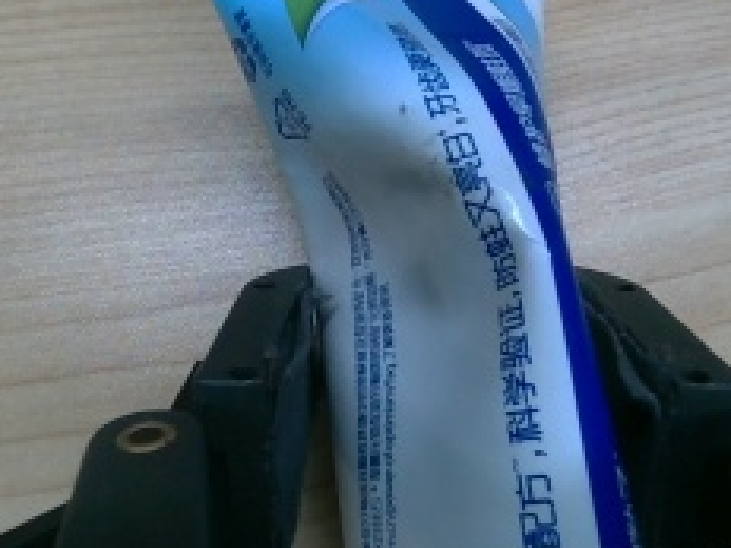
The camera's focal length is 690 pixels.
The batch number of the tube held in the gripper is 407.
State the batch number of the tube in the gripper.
Batch number 407
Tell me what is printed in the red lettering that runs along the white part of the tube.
The lettering is dark blue, not red.
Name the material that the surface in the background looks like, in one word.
Wood
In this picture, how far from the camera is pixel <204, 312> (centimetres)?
11.5cm.
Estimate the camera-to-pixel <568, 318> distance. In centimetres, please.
Somewhere near 6.3cm.
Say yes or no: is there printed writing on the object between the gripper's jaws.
Yes, there is printed writing on it.
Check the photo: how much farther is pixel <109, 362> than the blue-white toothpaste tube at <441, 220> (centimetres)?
Something like 4.5cm.
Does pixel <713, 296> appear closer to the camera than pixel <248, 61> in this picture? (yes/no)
no
